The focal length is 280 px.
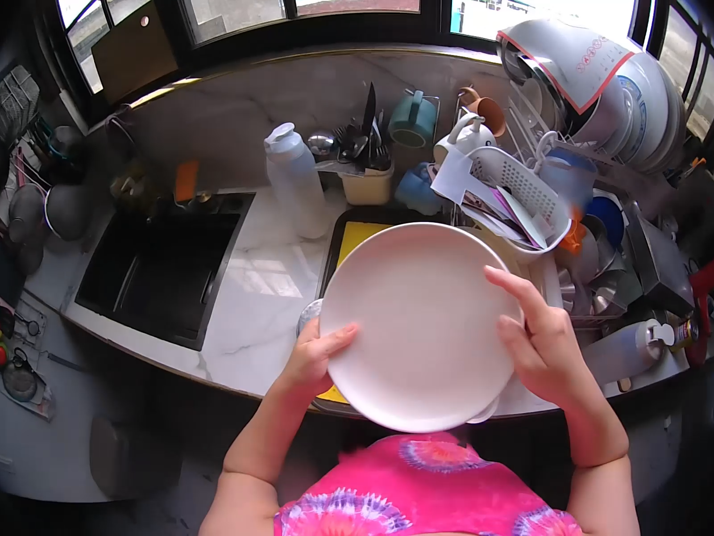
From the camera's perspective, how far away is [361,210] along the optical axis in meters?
0.664

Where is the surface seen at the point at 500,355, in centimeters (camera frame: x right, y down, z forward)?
(12.4, 7.5, 20.4)

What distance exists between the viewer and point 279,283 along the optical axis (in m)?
0.581

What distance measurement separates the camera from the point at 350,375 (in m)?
0.267

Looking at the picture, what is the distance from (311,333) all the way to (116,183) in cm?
99.9

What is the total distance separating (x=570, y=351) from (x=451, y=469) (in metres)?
0.217

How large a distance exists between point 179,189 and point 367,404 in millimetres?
776

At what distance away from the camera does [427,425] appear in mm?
216

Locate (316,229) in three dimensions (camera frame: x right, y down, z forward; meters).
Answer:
(-0.090, -0.086, 0.605)

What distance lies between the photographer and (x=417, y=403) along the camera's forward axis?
0.227m

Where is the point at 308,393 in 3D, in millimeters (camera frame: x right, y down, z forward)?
(-55, 139, 280)

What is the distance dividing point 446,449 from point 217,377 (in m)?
0.455

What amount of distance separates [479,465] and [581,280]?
0.333 meters

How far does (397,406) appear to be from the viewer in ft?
0.767

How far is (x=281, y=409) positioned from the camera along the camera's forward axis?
269 millimetres

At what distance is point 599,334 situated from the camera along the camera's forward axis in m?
0.406

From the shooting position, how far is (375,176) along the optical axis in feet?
1.819

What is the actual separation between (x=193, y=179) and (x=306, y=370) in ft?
2.222
